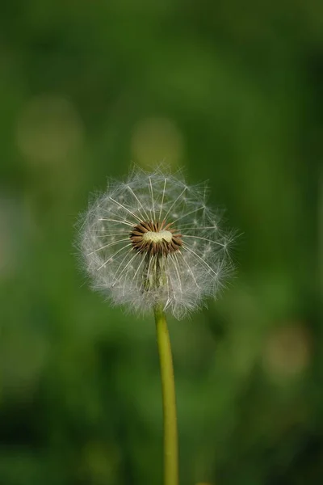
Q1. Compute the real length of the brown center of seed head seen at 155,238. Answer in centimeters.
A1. About 1.4 centimetres

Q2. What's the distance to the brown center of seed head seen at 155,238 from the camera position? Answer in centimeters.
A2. About 28.9 centimetres

